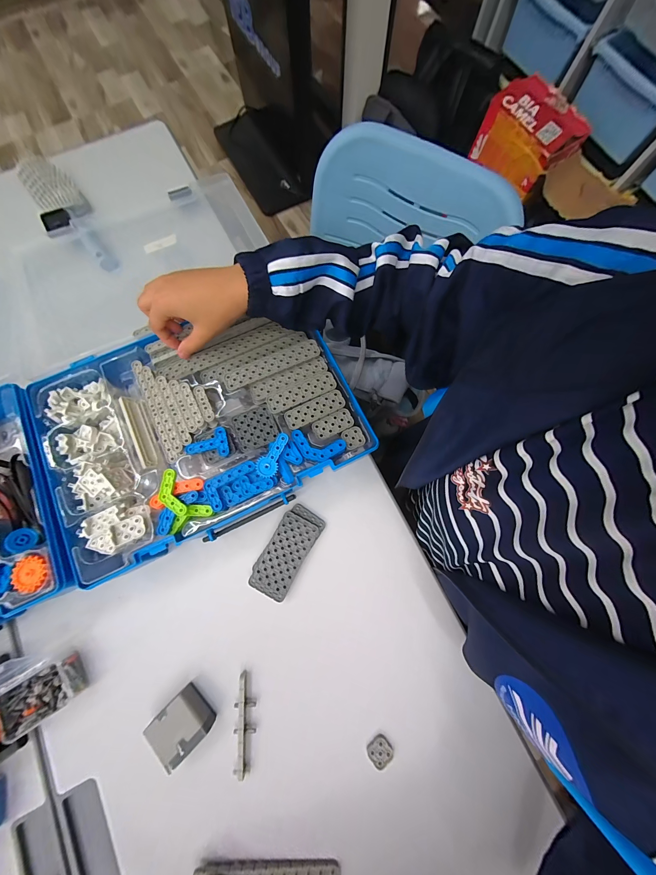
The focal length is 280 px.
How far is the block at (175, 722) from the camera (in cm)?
32.2
